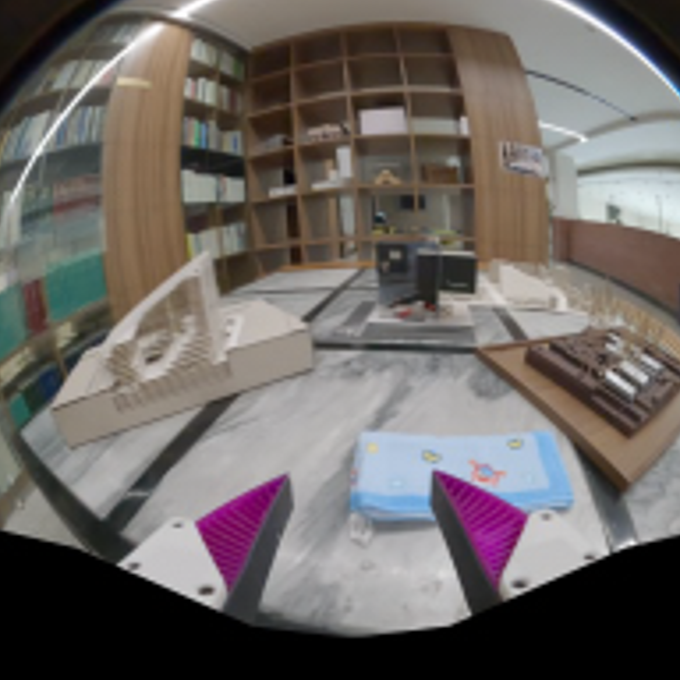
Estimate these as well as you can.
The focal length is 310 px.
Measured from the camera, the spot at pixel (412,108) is 252.6 centimetres away.
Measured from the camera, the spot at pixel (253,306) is 81.6 centimetres away.
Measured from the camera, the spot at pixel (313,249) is 325.5 centimetres away.
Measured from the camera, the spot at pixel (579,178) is 406.4 centimetres away.
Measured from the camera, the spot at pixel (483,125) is 207.1 centimetres away.
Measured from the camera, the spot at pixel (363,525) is 27.2 centimetres away.
